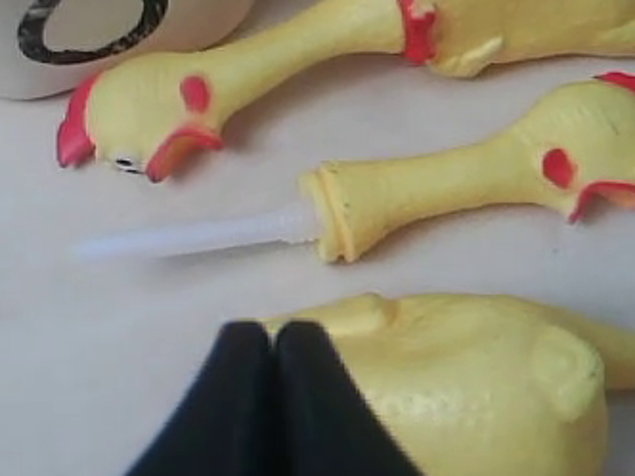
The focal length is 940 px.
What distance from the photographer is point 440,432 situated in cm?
28.6

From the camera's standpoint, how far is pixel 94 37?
1.278 feet

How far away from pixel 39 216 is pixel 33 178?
0.02m

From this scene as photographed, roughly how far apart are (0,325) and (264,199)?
0.12 metres

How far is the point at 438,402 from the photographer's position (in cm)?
28.9

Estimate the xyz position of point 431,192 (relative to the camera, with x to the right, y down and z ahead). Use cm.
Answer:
(4.4, -1.8, 37.1)

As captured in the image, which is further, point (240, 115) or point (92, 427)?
point (240, 115)

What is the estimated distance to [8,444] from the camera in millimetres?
355

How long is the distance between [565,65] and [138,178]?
198mm

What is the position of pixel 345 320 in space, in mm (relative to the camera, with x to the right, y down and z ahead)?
(9, 28, 328)

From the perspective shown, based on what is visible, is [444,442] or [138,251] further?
[138,251]

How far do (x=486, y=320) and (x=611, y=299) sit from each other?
3.71 inches

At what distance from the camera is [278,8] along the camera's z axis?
447 millimetres

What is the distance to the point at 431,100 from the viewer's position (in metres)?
0.42

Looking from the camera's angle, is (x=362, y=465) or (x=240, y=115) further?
(x=240, y=115)

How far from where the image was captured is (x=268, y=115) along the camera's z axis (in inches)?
16.47

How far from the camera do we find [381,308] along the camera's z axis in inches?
13.05

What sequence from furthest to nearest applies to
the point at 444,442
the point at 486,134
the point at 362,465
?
the point at 486,134 → the point at 444,442 → the point at 362,465

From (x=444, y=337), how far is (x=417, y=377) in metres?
0.02

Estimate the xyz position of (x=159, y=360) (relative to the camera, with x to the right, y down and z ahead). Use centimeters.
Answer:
(-6.1, 4.7, 36.9)

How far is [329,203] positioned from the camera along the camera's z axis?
0.36 metres

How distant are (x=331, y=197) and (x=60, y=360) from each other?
12.3 centimetres

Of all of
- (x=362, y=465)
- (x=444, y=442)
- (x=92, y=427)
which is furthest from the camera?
(x=92, y=427)
